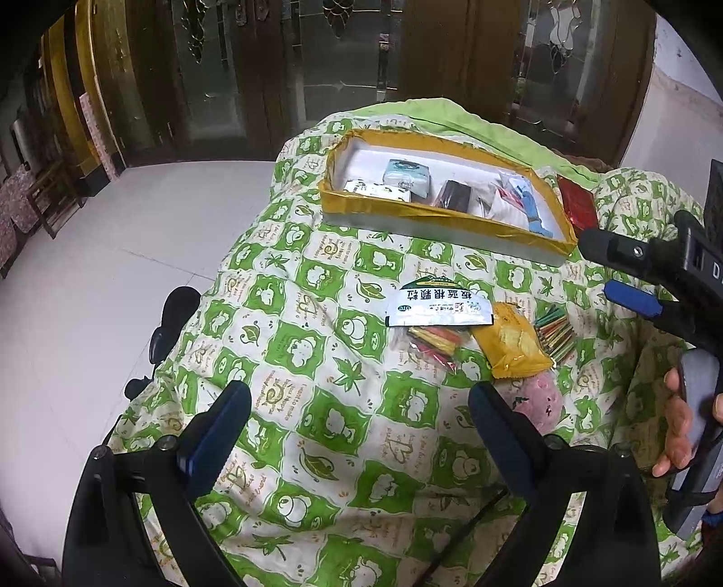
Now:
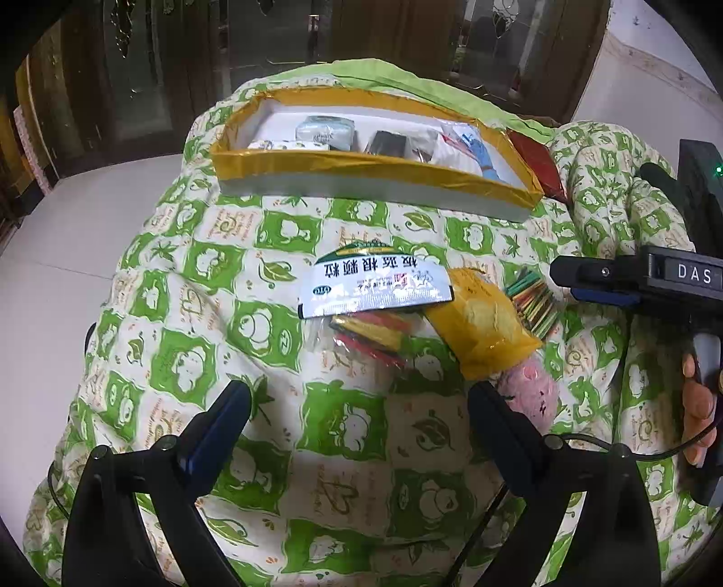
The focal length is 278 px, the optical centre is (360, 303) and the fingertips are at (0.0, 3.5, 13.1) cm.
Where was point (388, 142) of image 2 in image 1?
[457, 192]
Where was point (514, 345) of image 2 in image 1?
[531, 360]
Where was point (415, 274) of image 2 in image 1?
[469, 304]
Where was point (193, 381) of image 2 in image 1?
[305, 360]
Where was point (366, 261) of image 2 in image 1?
[437, 291]
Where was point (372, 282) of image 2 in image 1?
[439, 306]
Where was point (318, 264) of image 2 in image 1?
[403, 289]
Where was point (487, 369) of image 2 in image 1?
[511, 374]
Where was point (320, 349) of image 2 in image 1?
[398, 349]
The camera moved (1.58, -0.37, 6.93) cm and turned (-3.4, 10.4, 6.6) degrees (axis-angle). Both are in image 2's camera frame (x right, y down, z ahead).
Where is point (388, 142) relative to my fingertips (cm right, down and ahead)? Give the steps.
Same point in image 1: (457, 192)
Lens distortion: too large to triangulate
Depth by eye ≈ 23.0 cm
Right of the camera ≈ 2.7 cm
Down from the camera ≈ -15.2 cm
Offset = (right, down, depth) − fingertips = (2.7, -15.2, 23.0) − (0.0, 3.5, 13.1) = (2.7, -18.7, 9.9) cm
Is that point where the fingertips would close? no
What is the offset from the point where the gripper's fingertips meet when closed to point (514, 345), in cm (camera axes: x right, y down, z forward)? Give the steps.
Same point in image 1: (531, 360)
Lens distortion: too large to triangulate
Depth by eye ≈ 12.8 cm
Right of the camera ≈ 8.0 cm
Down from the camera ≈ 2.2 cm
Offset = (right, down, depth) − fingertips = (8.0, 2.2, 12.8) − (0.0, 3.5, 13.1) = (8.0, -1.3, -0.3) cm
Is that point where the fingertips would close? no
